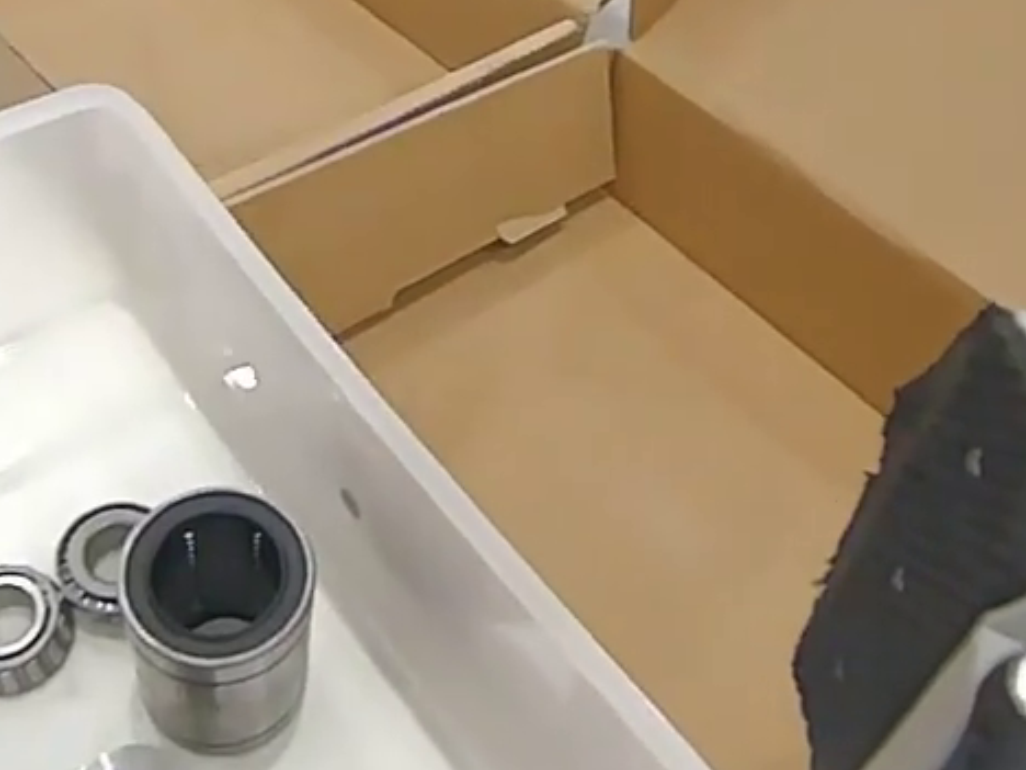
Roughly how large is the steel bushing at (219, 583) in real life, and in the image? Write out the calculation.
Real size ≈ 7.5 cm
Endpoints: (219, 490), (219, 751)
Size in the image = 751 - 490 = 261 px
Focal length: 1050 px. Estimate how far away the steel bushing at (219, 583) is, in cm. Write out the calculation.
Distance from the camera = focal length · real size / size in the image = 1050 · 7.5 / 261 = 30.2 cm
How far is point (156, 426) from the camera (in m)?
0.384
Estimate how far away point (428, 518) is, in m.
0.278
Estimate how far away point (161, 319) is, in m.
0.413
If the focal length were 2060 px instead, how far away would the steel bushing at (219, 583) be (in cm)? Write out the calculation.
Distance from the camera = focal length · real size / size in the image = 2060 · 7.5 / 261 = 59.2 cm
